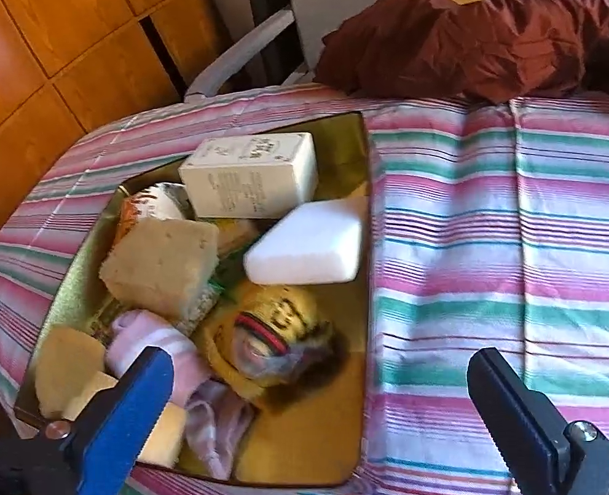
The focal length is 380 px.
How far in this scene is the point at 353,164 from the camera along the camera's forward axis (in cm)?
33.3

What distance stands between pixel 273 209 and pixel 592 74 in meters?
0.369

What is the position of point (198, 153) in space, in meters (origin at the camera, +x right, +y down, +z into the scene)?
(-0.088, -0.077, 0.298)

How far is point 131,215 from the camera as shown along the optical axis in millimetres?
302

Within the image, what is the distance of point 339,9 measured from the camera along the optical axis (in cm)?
85.0

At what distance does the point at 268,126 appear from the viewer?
17.32 inches

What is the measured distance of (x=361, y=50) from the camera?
0.370 m

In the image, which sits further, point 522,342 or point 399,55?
point 399,55

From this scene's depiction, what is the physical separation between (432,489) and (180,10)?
4.855 ft

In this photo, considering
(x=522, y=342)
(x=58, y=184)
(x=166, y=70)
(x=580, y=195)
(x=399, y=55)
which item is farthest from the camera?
(x=166, y=70)

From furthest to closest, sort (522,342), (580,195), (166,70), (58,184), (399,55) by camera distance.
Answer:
(166,70) > (58,184) > (399,55) > (580,195) > (522,342)

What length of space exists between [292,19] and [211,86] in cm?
38.7

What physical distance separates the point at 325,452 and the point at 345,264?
106 mm

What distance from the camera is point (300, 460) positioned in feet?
0.623

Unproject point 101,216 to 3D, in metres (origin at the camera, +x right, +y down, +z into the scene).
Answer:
(-0.212, -0.031, 0.354)

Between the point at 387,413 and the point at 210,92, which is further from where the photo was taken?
the point at 210,92

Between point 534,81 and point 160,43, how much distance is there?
121.0 cm

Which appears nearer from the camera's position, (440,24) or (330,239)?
(330,239)

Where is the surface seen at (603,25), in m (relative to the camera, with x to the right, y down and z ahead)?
(0.292, -0.219, 0.234)

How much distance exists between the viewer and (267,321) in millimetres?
187

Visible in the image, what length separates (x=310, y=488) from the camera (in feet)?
0.424

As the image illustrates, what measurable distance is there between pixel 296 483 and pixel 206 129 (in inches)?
18.23

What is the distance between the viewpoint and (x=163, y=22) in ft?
3.545
